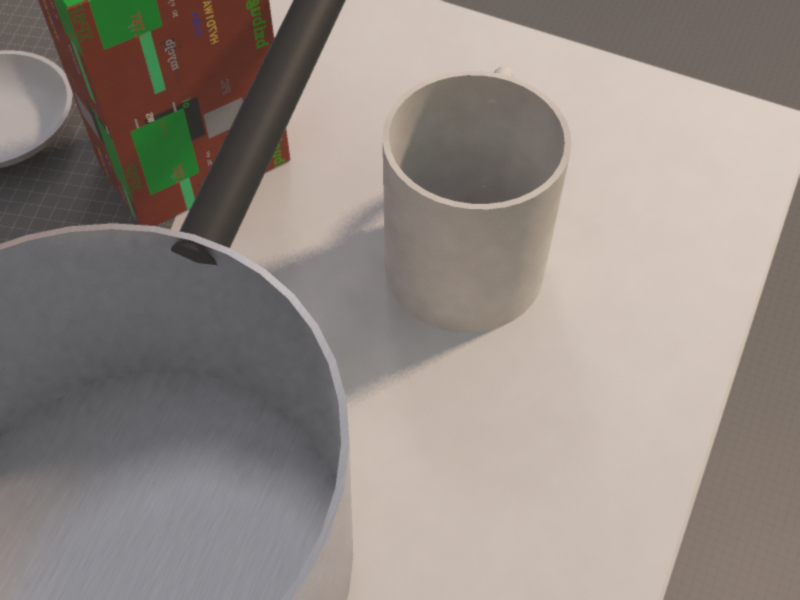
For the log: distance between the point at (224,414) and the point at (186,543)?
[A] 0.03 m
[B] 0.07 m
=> [B]
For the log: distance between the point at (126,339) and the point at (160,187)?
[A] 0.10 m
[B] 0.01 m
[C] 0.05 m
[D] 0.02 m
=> [A]
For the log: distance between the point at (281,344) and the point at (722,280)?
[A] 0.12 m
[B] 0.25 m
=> [B]
